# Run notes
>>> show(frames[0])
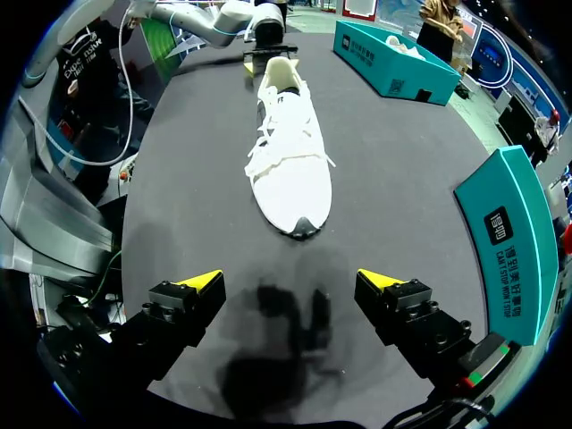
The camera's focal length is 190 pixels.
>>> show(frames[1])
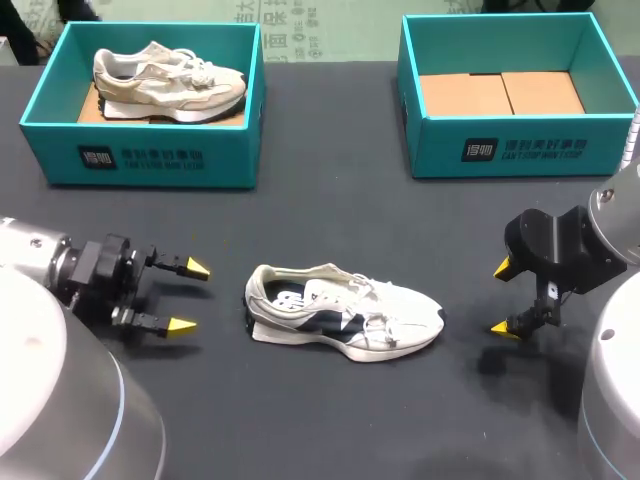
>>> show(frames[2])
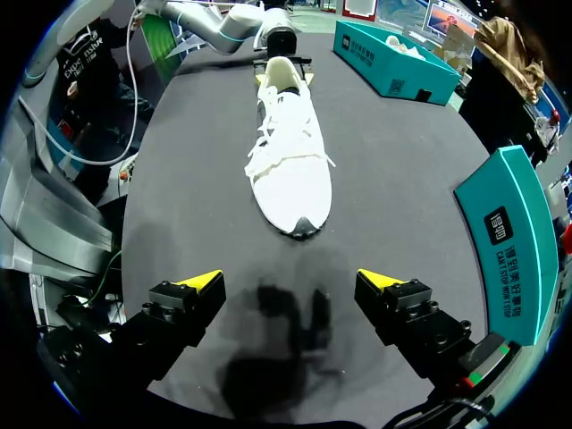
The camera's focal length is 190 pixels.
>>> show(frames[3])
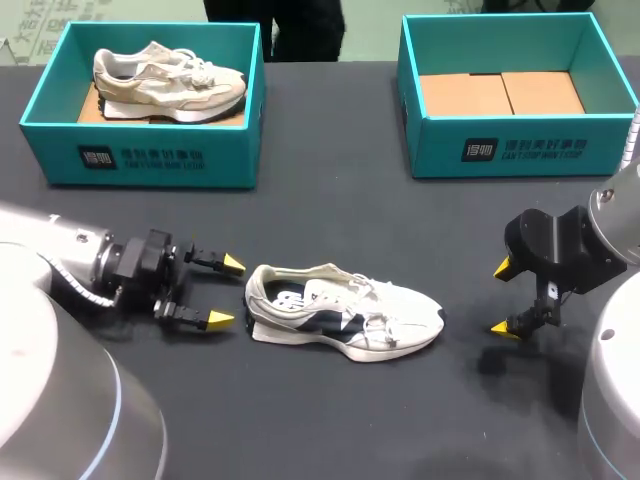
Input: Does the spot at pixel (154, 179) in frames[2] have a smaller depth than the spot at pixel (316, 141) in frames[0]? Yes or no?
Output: No
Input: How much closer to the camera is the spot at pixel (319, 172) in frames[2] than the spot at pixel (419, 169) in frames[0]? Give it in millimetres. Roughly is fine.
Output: 79 mm
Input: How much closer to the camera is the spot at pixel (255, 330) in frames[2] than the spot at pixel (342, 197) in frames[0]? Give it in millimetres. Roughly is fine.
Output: 77 mm
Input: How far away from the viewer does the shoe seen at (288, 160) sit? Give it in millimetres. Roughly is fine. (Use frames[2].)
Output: 214 mm
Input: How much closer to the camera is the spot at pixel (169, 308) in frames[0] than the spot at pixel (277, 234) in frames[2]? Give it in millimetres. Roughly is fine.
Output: 184 mm
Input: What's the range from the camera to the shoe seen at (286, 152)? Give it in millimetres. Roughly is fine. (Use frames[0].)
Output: 212 mm
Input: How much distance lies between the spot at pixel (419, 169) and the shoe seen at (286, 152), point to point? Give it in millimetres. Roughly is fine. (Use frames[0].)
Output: 263 mm
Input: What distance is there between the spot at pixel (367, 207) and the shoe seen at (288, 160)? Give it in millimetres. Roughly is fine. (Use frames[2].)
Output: 137 mm
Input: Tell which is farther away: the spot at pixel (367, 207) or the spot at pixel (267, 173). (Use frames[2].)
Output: The spot at pixel (367, 207)
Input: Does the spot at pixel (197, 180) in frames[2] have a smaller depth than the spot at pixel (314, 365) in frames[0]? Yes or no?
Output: No
